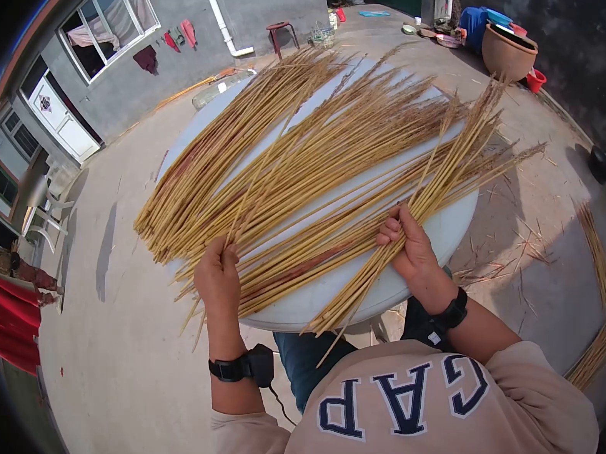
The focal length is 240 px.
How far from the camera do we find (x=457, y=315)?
0.28 m

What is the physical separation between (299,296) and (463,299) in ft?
0.89

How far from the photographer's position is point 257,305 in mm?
393

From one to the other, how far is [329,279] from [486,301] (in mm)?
1008

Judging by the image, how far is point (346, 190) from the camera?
44.1 centimetres

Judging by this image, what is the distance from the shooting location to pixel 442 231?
14.52 inches

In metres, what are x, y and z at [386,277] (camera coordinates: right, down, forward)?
(0.137, 0.085, 0.368)

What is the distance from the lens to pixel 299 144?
0.52 meters

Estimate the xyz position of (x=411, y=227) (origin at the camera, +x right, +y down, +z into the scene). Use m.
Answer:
(0.163, 0.000, 0.331)

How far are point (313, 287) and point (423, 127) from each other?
0.42 meters

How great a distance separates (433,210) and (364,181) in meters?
0.14

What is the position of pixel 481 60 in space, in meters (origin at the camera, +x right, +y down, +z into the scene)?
(2.164, -2.130, 1.740)

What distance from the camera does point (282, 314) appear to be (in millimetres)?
396

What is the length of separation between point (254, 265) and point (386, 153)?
341 millimetres

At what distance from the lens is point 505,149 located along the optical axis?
0.41 metres

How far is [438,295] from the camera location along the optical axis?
302 mm

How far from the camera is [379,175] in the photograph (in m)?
0.44

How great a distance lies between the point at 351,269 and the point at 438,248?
0.16m
